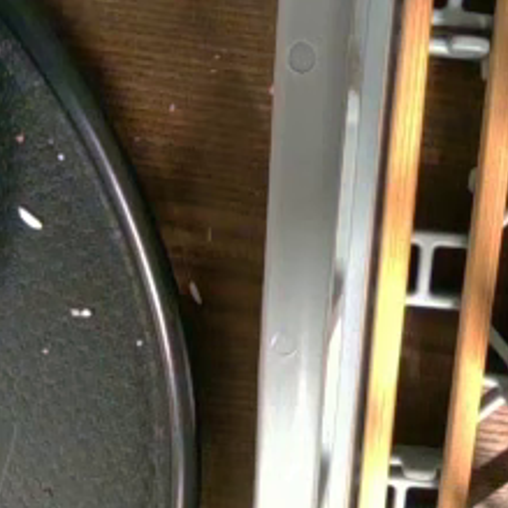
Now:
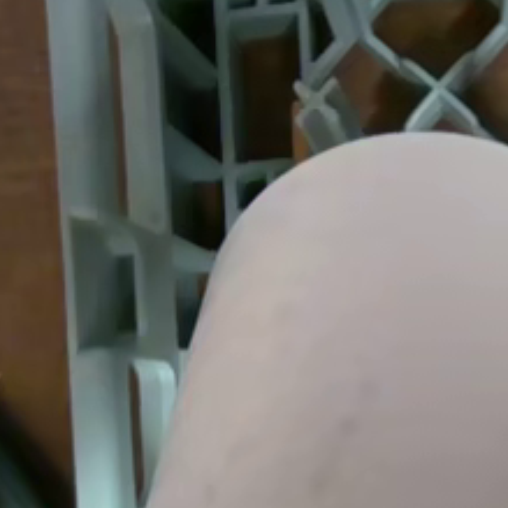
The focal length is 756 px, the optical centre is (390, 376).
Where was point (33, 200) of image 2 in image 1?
out of view
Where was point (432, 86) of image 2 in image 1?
out of view
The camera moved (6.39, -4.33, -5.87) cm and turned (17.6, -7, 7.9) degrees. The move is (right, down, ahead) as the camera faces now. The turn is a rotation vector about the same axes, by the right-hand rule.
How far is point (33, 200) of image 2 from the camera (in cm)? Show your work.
In image 1: out of view, so can't triangulate
Depth ≈ 27.8 cm
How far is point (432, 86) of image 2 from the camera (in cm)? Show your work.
In image 1: out of view, so can't triangulate
Depth ≈ 24.6 cm
